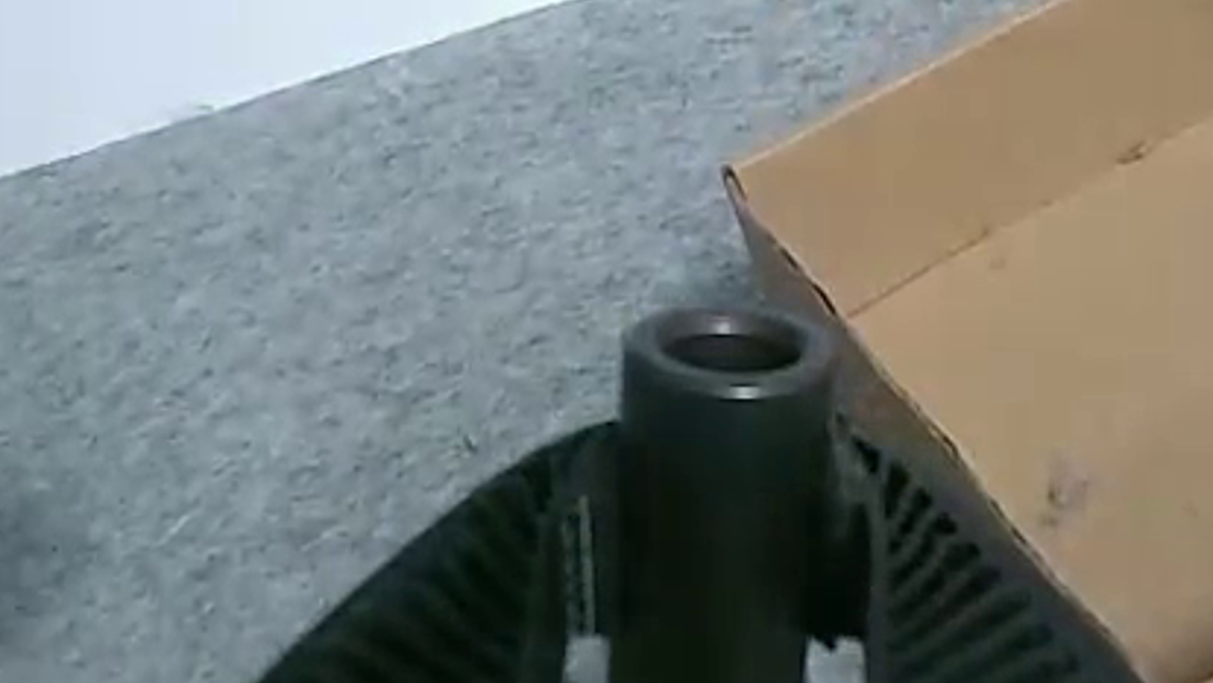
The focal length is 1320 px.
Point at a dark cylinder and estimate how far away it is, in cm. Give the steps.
Pixel: (725, 444)
Edge pixels: (615, 525), (817, 529)
Size in the image = √((817 - 615)² + (529 - 525)²) = 202 px
True size ≈ 1.8 cm
Distance from the camera = focal length · true size / size in the image = 1320 · 1.8 / 202 = 11.8 cm
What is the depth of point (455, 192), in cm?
38.6
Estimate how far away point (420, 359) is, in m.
0.328
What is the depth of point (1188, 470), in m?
0.241
